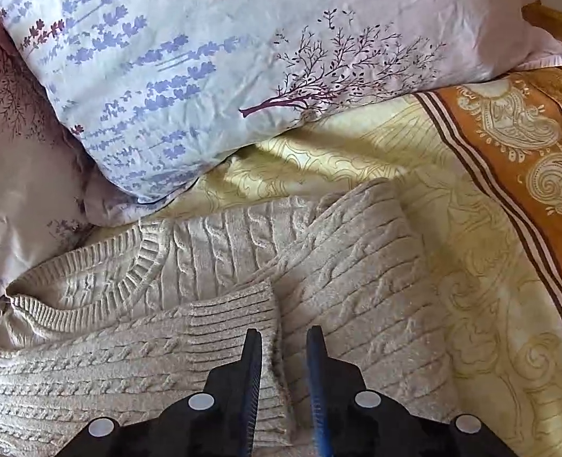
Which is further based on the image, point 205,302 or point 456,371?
point 205,302

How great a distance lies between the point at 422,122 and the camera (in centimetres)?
19.5

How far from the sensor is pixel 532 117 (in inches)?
6.69

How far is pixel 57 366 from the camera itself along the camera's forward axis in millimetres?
190

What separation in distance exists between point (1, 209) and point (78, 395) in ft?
0.538

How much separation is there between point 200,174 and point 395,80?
159 mm

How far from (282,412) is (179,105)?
179mm

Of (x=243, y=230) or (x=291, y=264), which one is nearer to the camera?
(x=291, y=264)

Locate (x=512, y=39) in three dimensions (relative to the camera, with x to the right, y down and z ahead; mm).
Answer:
(176, -151, 176)

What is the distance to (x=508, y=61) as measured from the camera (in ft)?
0.617

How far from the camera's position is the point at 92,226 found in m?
0.285

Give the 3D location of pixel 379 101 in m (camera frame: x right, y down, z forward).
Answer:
(0.067, -0.088, 0.208)

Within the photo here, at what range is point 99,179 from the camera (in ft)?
0.906

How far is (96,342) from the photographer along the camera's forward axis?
18.7 cm

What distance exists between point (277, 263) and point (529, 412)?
0.486 ft

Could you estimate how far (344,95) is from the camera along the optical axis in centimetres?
19.8

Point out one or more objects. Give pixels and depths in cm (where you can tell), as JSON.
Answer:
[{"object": "sweater", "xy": [338, 260], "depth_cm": 15.2}, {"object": "ribbed cuff", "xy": [239, 340]}]

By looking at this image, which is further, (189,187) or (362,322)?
(189,187)
